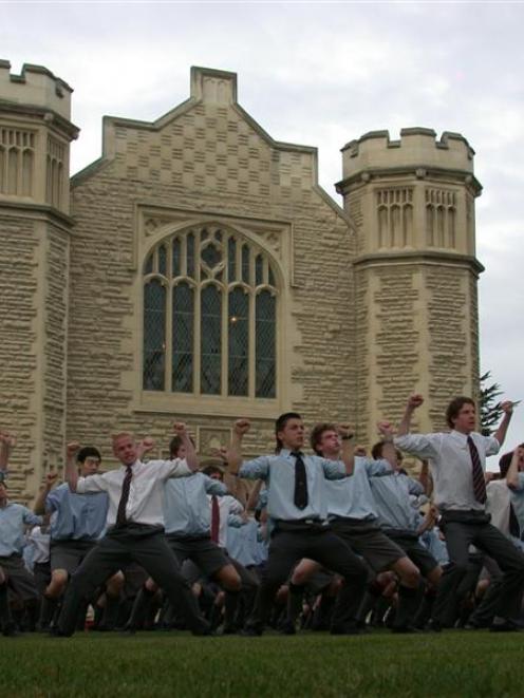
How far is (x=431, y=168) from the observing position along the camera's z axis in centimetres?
2598

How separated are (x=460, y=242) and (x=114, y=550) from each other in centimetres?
1720

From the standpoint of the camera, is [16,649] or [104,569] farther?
[104,569]

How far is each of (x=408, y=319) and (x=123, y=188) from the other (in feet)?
18.8

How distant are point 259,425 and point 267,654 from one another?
1797cm

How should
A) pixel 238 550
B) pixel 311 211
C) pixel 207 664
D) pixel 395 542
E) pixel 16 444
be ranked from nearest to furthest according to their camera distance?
pixel 207 664 → pixel 395 542 → pixel 238 550 → pixel 16 444 → pixel 311 211

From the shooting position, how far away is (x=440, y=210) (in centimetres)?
2606

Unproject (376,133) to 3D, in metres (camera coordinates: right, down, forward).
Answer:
(2.18, -4.11, 26.33)

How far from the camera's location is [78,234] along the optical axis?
23.9m

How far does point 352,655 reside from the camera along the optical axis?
6.79 m

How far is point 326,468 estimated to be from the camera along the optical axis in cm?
1035

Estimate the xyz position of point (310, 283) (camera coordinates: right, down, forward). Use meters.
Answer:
(0.90, -1.22, 25.81)

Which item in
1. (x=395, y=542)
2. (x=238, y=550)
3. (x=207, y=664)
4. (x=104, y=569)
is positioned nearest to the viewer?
(x=207, y=664)

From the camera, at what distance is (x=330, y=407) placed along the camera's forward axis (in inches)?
1003

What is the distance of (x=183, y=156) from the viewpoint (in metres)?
25.1

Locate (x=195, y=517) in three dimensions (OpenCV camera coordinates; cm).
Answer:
(-55, 140, 1145)

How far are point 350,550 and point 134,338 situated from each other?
14.4 m

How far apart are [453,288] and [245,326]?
3977mm

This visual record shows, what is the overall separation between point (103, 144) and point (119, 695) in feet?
66.5

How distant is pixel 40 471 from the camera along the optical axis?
22.1 metres

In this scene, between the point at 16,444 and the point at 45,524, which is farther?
the point at 16,444

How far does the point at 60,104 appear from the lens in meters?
23.8

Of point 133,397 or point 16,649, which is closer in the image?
point 16,649
